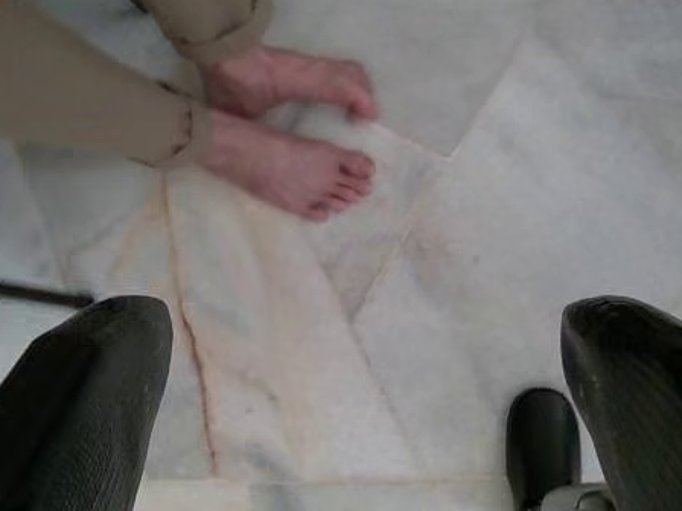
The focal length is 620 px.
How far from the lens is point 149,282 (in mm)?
771

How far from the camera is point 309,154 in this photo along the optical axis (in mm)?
718

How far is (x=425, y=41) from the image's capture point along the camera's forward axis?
753 mm

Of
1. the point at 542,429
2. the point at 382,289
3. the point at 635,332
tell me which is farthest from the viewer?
the point at 382,289

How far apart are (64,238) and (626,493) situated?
83.9cm

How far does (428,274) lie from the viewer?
69.9 centimetres

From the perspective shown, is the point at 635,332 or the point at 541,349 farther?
the point at 541,349

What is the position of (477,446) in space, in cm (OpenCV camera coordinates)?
(14.5, 20.5, 65.7)

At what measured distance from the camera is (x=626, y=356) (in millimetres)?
78

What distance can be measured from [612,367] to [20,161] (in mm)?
920

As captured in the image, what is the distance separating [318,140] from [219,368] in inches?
11.68

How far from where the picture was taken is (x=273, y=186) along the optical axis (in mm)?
726

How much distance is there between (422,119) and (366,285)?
20.7cm

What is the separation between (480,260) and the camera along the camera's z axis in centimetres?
69.1

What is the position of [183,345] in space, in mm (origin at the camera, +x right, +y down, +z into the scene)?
(-193, 111, 747)

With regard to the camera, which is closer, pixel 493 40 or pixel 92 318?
pixel 92 318

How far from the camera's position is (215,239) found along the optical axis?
761mm

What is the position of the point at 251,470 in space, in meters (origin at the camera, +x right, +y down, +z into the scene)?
(-0.104, 0.250, 0.704)

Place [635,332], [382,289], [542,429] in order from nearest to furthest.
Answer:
[635,332] < [542,429] < [382,289]

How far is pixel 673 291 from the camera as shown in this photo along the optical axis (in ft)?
2.13

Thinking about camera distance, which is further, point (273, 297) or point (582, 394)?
point (273, 297)

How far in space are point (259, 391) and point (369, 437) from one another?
138 mm

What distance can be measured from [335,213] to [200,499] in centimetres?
37.3
